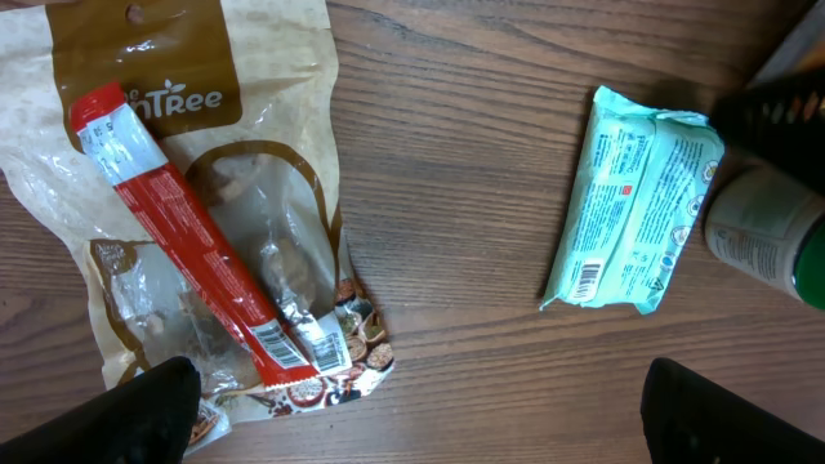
Q1. After a vertical flip of this frame, where would the teal packet at (x=654, y=148) appear: right or left?
1: right
2: left
A1. 1

Q2. To reach the snack bag at (x=222, y=65) from the image centre, should the gripper move towards or away from the image's left edge?
1: towards
2: away from
A2. 1

